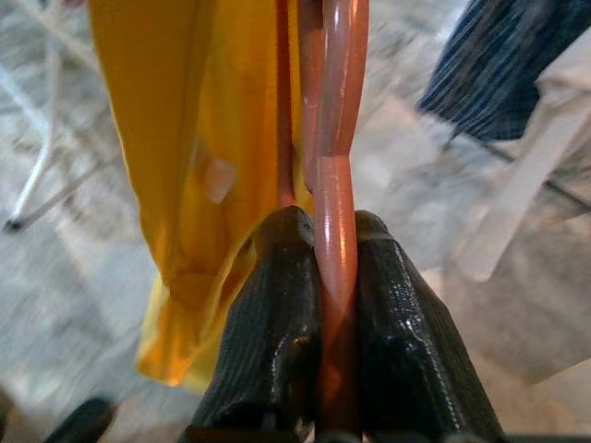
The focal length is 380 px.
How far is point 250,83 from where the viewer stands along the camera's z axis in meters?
0.120

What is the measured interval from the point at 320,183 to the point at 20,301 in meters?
0.943

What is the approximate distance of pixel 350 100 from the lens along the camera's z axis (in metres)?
0.067

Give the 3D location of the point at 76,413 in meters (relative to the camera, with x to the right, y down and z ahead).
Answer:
(-0.387, 0.341, 0.652)

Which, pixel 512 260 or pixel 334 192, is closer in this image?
pixel 334 192

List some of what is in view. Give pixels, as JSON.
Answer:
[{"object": "pale tag", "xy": [216, 176]}]

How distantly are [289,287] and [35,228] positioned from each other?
103.1 centimetres

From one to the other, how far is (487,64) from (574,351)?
0.679 m

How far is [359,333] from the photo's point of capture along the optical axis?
0.063 meters

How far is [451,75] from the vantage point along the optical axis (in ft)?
1.939

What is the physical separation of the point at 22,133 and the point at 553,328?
4.810ft

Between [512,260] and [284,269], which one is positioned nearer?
[284,269]

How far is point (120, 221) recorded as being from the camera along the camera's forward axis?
2.986 ft

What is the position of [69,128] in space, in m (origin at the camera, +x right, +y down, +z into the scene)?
(-0.659, -0.261, 1.076)

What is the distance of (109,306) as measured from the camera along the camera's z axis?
79.1cm

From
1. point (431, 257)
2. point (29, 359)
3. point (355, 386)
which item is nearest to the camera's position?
point (355, 386)

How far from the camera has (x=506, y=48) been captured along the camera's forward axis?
535 millimetres

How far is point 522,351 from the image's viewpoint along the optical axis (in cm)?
82.0
